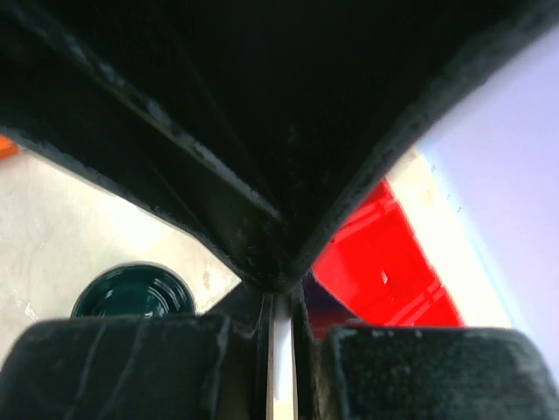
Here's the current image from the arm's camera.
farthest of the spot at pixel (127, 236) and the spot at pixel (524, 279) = spot at pixel (524, 279)
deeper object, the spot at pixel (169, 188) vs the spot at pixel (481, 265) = spot at pixel (481, 265)
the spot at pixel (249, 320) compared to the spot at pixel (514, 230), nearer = spot at pixel (249, 320)
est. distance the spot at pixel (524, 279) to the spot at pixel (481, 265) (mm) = 68
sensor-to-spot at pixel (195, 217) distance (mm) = 75
